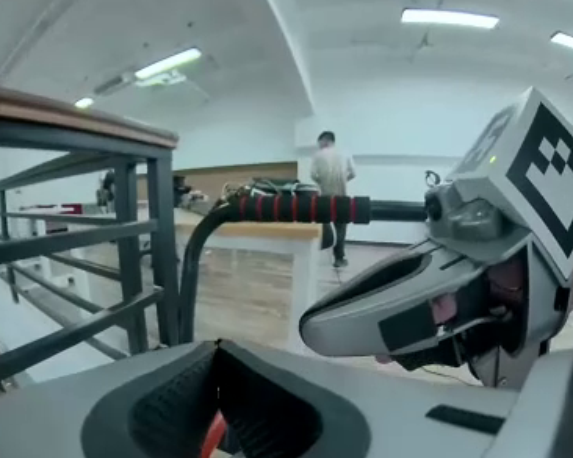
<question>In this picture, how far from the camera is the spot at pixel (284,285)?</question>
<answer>88.7 in from the camera.</answer>
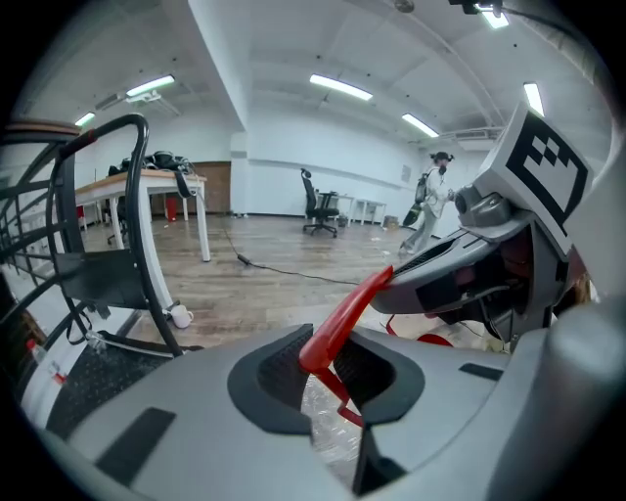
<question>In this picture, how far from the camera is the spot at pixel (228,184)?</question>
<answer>133.2 in from the camera.</answer>
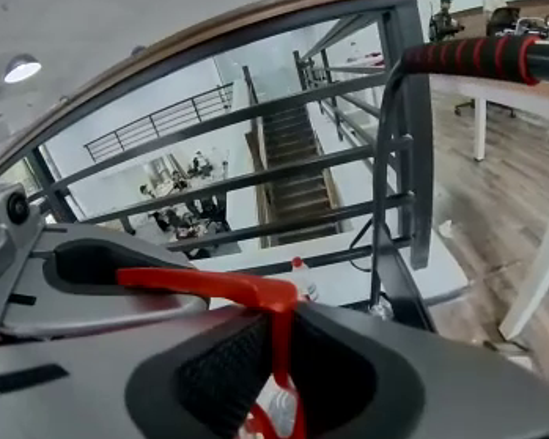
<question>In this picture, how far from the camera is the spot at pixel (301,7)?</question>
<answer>14.7 in from the camera.</answer>
